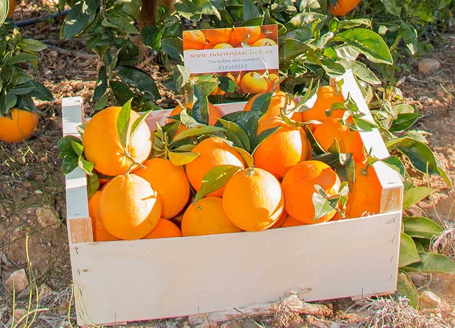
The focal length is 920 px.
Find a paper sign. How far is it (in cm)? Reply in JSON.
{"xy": [235, 56], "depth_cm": 141.4}
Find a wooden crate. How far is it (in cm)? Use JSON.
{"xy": [230, 254], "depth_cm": 123.7}
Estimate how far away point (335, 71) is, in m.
1.445
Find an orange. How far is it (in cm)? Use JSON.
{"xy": [112, 144], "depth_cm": 123.6}
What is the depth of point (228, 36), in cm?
141.9
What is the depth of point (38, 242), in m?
1.492
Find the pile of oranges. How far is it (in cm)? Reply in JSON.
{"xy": [243, 192], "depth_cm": 117.5}
